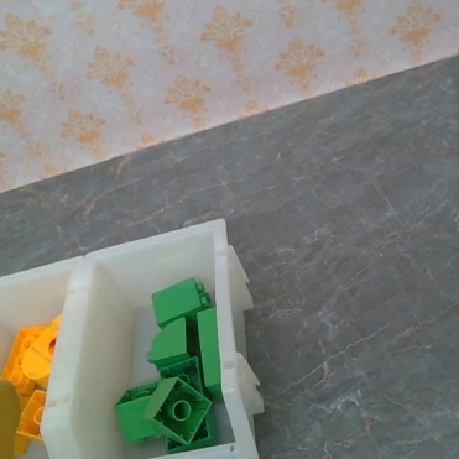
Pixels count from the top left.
From one end to the other, the green lego located at 182,300 is roughly 4.3 cm.
The distance from the camera to the green lego located at 182,300 is 39.4 cm.
